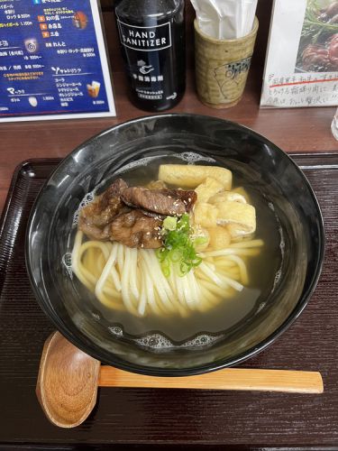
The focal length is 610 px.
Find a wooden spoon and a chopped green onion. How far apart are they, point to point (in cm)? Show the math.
Wooden spoon: at (87, 372), depth ≈ 46.3 cm
Chopped green onion: at (178, 246), depth ≈ 48.7 cm
Gap across the image ≈ 11.7 cm
Depth gap = 48.7 - 46.3 = 2.4 cm
Distance = sqrt(gap across the image^2 + depth gap^2) = sqrt(11.7^2 + 2.4^2) = 11.9 cm
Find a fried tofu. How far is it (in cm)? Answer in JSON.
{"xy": [194, 175], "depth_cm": 54.4}
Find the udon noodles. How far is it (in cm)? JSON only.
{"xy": [145, 265], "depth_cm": 51.9}
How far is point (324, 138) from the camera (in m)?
0.619
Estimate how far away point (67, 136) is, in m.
0.638
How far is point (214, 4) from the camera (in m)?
0.545
